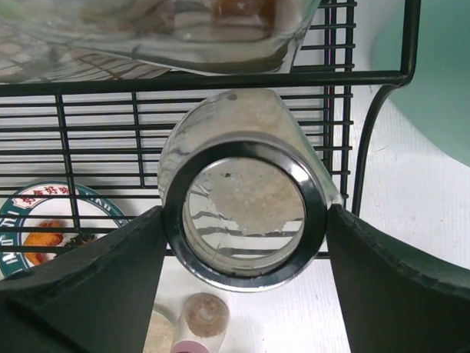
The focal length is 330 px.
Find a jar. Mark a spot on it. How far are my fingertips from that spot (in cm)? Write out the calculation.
Where the fingertips would meet: pixel (247, 211), depth ≈ 14.9 cm
Jar: pixel (203, 321), depth ≈ 43.9 cm
Forward = object depth − fingertip depth = 43.9 − 14.9 = 29.0 cm
Right of the fingertips ≈ -6.1 cm
Down from the fingertips ≈ 18.2 cm
Total distance = √(forward² + right² + down²) = √(29.0² + (-6.1)² + 18.2²) = 34.8 cm
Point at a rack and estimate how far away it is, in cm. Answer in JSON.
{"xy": [78, 133], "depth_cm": 39.3}
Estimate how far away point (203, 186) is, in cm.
13.6
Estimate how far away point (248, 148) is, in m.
0.126
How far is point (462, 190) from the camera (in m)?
0.368
